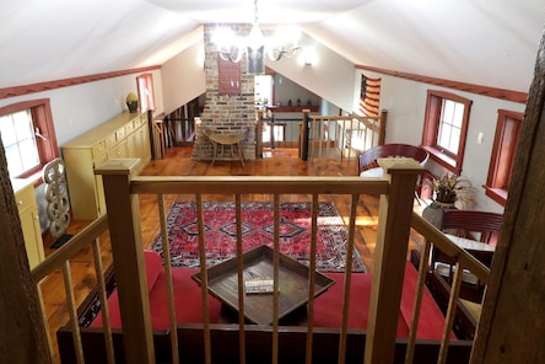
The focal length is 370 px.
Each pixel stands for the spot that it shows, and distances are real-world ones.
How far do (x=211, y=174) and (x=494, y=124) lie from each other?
12.9ft

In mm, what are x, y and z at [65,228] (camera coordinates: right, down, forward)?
(-2389, 529, 4140)

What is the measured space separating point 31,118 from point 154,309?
307 centimetres

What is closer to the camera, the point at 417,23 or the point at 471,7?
the point at 471,7

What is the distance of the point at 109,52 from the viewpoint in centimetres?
468

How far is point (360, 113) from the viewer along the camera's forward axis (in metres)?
8.42

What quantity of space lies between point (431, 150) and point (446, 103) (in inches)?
25.1

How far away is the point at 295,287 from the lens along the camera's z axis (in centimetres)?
256

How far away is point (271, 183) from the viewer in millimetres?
1317

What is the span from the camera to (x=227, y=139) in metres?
6.49

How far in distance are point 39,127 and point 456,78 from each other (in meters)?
4.81

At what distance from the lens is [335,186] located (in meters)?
1.35

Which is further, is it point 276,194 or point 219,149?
point 219,149

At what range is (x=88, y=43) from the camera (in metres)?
3.81

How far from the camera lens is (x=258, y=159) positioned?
22.5ft

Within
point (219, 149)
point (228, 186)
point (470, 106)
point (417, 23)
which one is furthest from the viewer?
point (219, 149)

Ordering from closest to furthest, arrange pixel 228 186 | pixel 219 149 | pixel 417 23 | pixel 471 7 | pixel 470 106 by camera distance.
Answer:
pixel 228 186 < pixel 471 7 < pixel 417 23 < pixel 470 106 < pixel 219 149

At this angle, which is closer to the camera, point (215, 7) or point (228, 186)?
point (228, 186)

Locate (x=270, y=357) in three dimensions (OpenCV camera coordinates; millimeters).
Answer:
(-16, 934, 2019)

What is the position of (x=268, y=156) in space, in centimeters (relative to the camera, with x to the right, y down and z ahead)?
(-10, -49, 720)

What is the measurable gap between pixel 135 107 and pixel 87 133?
5.74ft

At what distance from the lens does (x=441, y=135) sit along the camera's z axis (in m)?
5.20

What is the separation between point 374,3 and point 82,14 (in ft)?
8.80
